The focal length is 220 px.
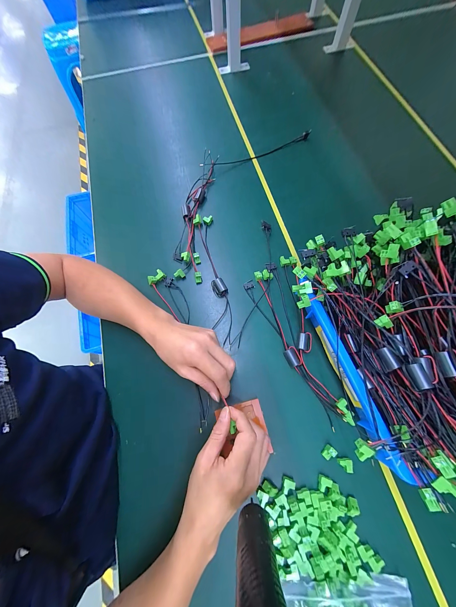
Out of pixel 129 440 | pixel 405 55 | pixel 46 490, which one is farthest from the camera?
pixel 405 55

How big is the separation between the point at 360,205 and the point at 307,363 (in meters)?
0.651

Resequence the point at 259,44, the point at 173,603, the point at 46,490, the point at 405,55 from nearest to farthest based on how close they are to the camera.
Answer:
the point at 46,490, the point at 173,603, the point at 259,44, the point at 405,55

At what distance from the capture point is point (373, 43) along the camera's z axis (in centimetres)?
72.1

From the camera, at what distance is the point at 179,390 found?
1.173 ft

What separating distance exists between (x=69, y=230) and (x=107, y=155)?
560 millimetres

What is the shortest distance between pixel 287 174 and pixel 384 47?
63.5 cm

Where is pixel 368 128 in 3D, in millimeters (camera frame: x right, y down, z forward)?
(393, -492, 613)

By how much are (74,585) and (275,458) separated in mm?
264

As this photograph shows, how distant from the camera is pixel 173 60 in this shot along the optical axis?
0.649 m

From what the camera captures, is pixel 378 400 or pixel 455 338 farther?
pixel 378 400

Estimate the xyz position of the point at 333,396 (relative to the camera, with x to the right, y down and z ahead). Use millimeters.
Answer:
(171, 150, 354)

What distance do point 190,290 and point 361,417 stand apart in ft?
1.156

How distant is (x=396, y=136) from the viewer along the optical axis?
59.9 centimetres

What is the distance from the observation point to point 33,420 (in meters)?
0.216

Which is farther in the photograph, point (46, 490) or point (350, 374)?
point (350, 374)

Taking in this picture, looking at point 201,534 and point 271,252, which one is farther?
point 271,252

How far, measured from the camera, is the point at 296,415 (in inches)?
13.94

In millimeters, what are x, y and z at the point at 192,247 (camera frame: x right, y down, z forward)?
(-73, -114, 444)

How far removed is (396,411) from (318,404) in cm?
10.3

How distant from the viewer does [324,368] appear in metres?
0.368

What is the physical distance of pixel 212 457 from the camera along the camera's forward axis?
270 millimetres

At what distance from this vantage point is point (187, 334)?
1.034 ft
